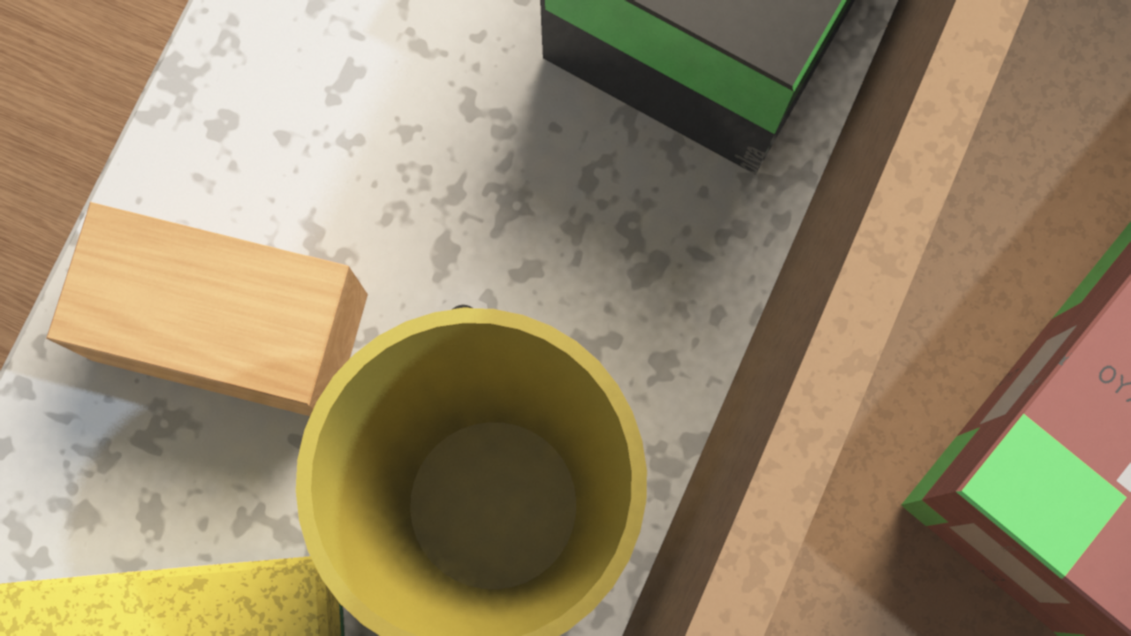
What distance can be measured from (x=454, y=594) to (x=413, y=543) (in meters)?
0.02

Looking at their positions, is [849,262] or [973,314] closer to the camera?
[849,262]

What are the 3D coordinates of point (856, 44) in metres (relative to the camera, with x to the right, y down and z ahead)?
(0.079, -0.074, 0.396)

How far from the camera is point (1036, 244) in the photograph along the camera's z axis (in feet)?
1.26

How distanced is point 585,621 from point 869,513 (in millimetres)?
77

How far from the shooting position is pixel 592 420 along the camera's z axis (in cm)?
31.3

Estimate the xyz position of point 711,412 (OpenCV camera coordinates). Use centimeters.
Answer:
(3.8, 2.5, 37.8)

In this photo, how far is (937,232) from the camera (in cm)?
38.4

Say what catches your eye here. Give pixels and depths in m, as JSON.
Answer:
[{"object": "block", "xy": [207, 309], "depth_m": 0.347}]

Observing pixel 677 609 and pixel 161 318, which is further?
pixel 161 318

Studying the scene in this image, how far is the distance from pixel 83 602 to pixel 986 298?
0.24 m

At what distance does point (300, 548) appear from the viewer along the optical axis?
372mm

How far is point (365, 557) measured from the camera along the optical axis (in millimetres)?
309

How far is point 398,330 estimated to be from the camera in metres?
0.29

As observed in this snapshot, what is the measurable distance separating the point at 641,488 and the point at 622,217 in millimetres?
119

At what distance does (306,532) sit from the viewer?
0.928ft

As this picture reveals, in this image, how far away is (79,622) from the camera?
0.34 metres

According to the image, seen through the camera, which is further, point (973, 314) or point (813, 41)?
point (973, 314)
